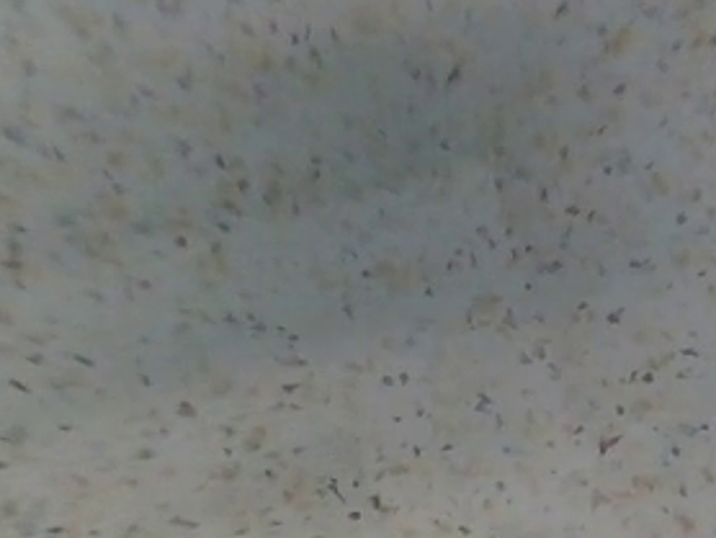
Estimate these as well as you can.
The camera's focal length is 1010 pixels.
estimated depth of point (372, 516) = 19.5 cm
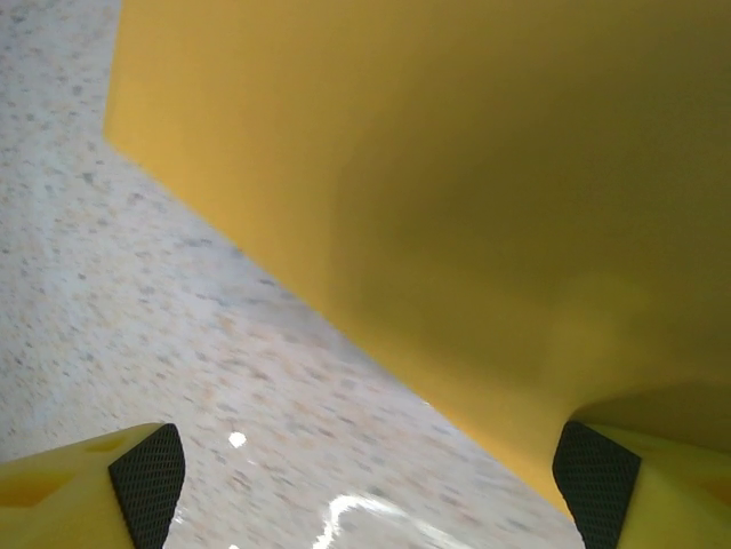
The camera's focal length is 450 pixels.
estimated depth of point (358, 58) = 9.6 cm
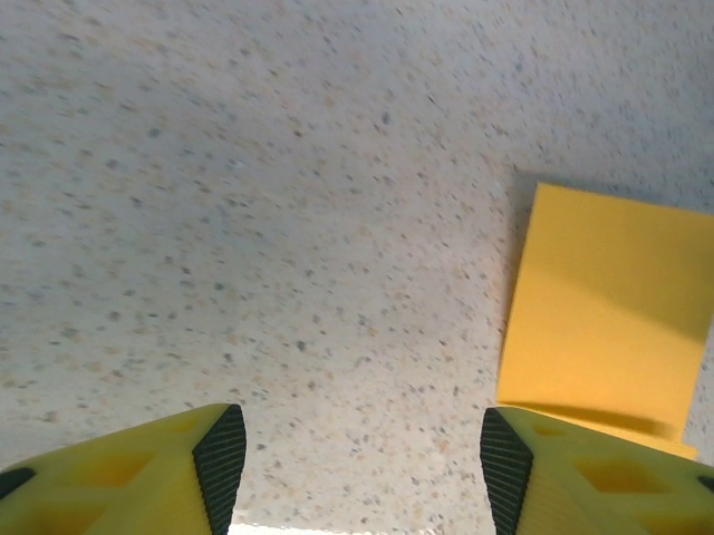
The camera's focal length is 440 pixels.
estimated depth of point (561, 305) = 20.2 cm
